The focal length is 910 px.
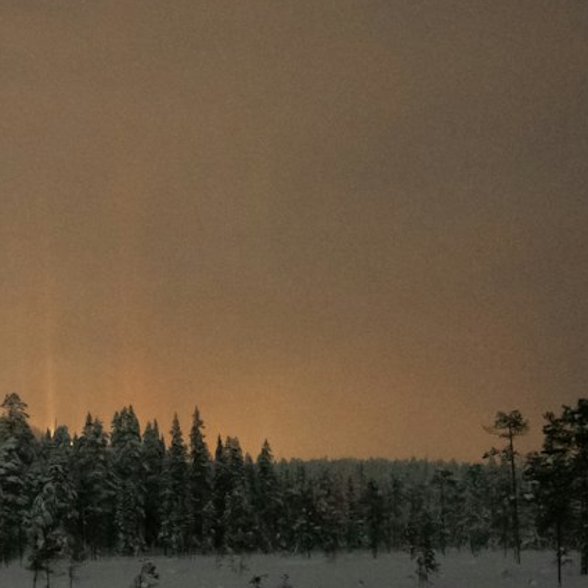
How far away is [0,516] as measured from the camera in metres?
76.6

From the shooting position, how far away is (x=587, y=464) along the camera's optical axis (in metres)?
64.1

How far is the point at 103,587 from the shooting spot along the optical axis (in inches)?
2630

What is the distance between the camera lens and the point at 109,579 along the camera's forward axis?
73043 millimetres

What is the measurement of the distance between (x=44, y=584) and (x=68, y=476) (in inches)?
497

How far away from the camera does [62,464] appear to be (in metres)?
73.8

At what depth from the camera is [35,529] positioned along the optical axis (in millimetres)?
64301

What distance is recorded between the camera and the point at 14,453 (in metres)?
70.9

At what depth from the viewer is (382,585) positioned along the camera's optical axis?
66.2m

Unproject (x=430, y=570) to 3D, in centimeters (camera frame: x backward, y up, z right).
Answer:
(-7349, -2132, 1012)

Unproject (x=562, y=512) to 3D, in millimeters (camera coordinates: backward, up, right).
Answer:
(-65373, -14772, 17721)

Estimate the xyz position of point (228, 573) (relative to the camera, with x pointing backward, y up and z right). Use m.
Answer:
(-77.68, -23.43, -5.77)

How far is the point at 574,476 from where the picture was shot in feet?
212
